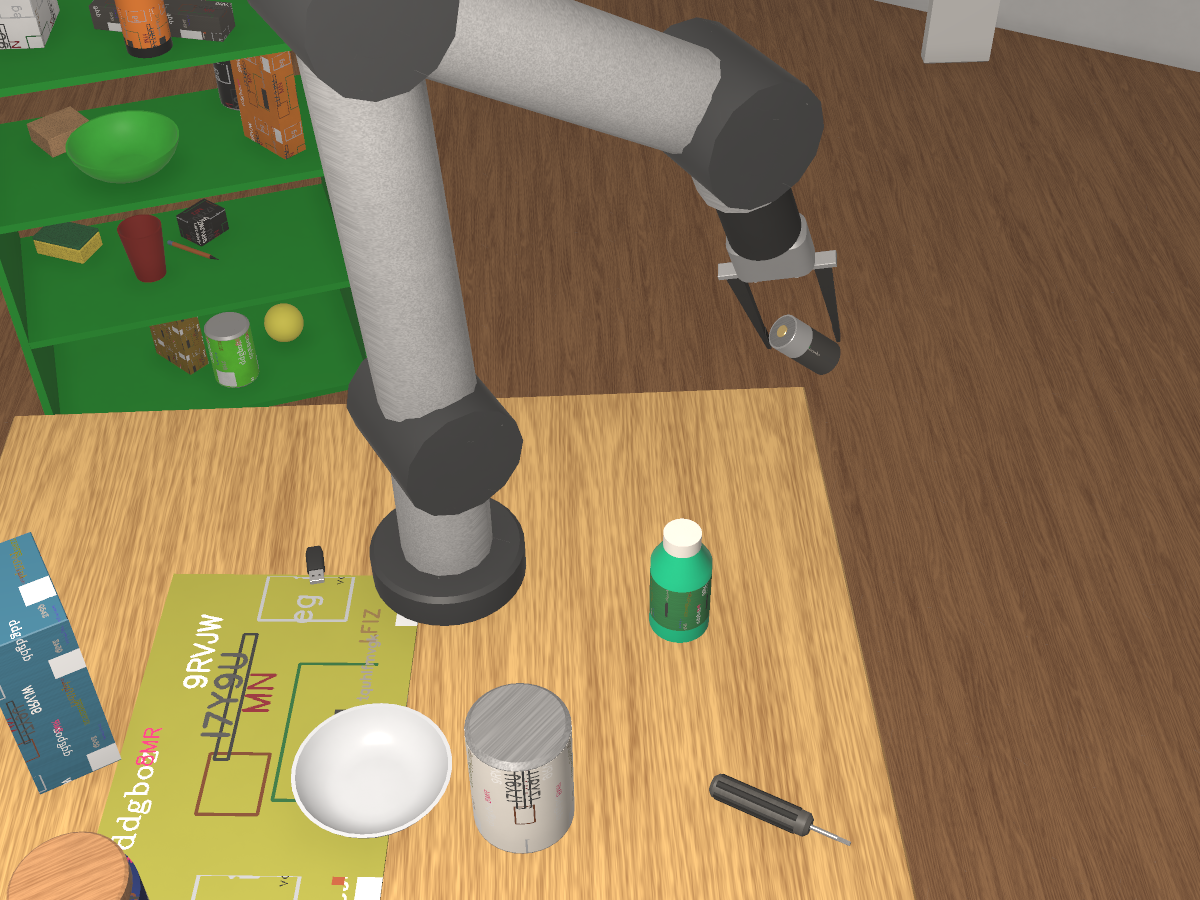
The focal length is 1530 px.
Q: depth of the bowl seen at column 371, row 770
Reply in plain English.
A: From the look of it, the bowl seen at column 371, row 770 is 1.15 m from the camera.
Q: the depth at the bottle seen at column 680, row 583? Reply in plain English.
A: The distance between the camera and the bottle seen at column 680, row 583 comes out to 1.19 m.
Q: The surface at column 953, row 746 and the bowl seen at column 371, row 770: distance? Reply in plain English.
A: The Euclidean distance from the surface at column 953, row 746 to the bowl seen at column 371, row 770 measures 1.12 m.
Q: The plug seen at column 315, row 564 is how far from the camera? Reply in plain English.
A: The distance between the camera and the plug seen at column 315, row 564 comes out to 1.29 m.
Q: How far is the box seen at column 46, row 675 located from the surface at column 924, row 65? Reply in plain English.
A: The actual distance between the box seen at column 46, row 675 and the surface at column 924, row 65 is close to 2.72 m.
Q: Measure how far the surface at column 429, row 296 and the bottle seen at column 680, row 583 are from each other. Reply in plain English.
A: The 3D distance between the surface at column 429, row 296 and the bottle seen at column 680, row 583 comes to 0.31 m.
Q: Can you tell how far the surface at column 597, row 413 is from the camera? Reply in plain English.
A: From the look of it, the surface at column 597, row 413 is 1.44 m from the camera.
